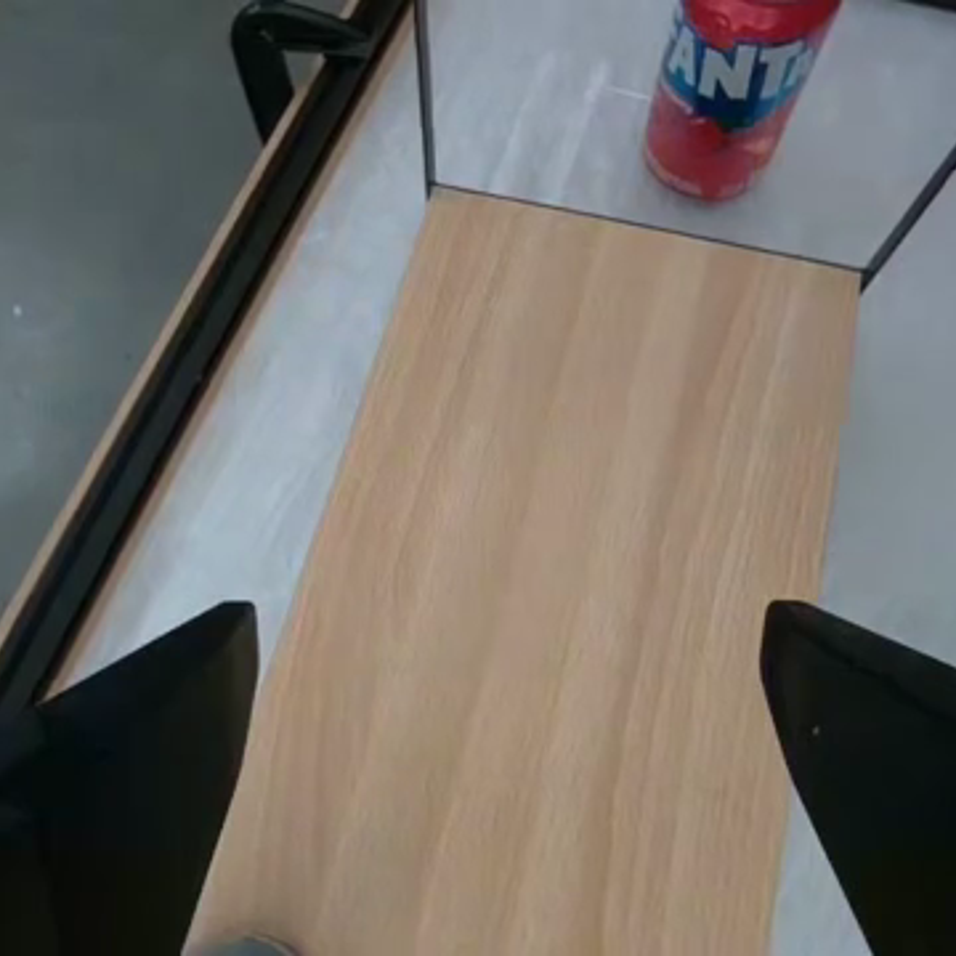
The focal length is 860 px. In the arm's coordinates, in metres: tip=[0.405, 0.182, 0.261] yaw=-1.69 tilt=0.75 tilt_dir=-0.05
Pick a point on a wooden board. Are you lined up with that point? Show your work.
Wooden board: pixel (511, 792)
Spot straight below the gripper: (489, 776)
Error right in the image ~ 0.008 m
Error up in the image ~ -0.005 m
Image right, in the arm's axes = (cos(yaw), sin(yaw)) = (cos(-1.69), sin(-1.69)) = (-0.119, -0.993)
Image up, in the arm's axes = (-sin(yaw), cos(yaw)) = (0.993, -0.119)
Move = error right * image right + error up * image up = 0.008 * (-0.119, -0.993) + (-0.005) * (0.993, -0.119) = (-0.006, -0.007) m
New position = tip + move = (0.405, 0.182) + (-0.006, -0.007) = (0.399, 0.175) m
Length of the move = sqrt((-0.006)**2 + (-0.007)**2) = 0.009 m
Lined up (within 0.02 m)? 0.009 < 0.02, so yes
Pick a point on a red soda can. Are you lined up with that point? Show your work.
Red soda can: pixel (747, 41)
Spot straight below the gripper: (489, 776)
Error right in the image ~ 0.110 m
Error up in the image ~ 0.272 m
Image right, in the arm's axes = (cos(yaw), sin(yaw)) = (cos(-1.69), sin(-1.69)) = (-0.119, -0.993)
Image up, in the arm's axes = (-sin(yaw), cos(yaw)) = (0.993, -0.119)
Move = error right * image right + error up * image up = 0.110 * (-0.119, -0.993) + 0.272 * (0.993, -0.119) = (0.257, -0.142) m
New position = tip + move = (0.405, 0.182) + (0.257, -0.142) = (0.662, 0.040) m
Length of the move = sqrt(0.257**2 + (-0.142)**2) = 0.294 m
Lined up (within 0.02 m)? 0.294 >= 0.02, so no
